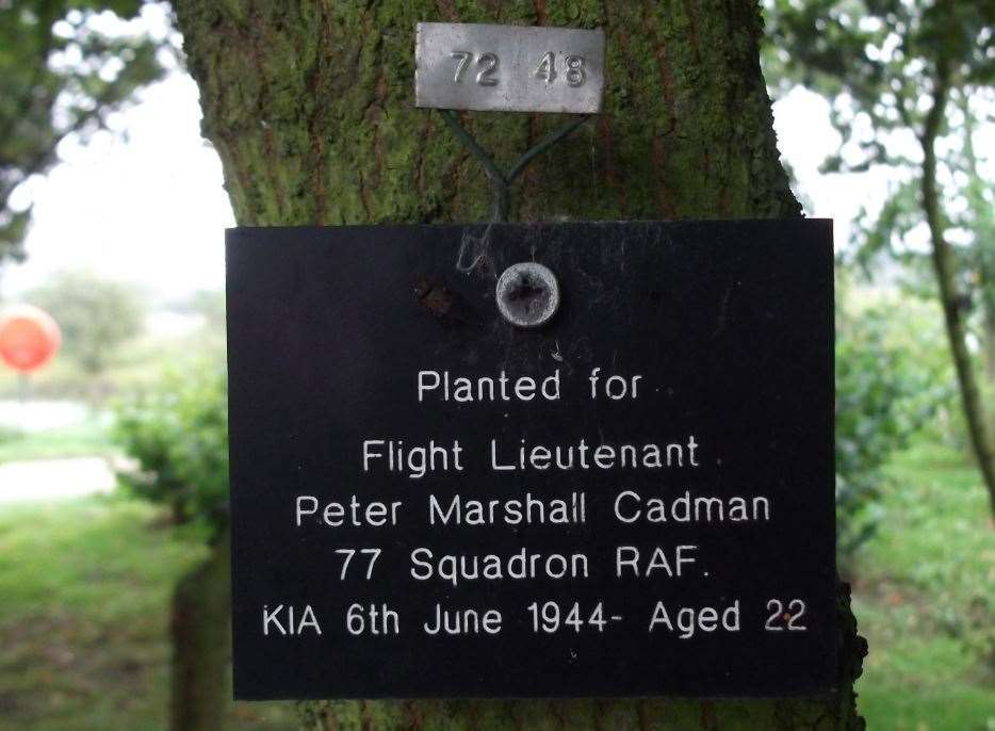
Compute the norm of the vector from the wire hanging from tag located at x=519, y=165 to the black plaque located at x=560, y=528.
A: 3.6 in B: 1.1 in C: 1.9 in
A
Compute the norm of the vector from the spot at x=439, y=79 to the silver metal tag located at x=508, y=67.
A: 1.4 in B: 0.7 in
B
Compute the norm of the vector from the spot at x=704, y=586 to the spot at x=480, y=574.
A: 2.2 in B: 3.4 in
A
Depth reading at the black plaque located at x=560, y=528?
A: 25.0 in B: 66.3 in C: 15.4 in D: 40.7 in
C
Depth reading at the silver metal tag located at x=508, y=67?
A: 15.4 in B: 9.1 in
A
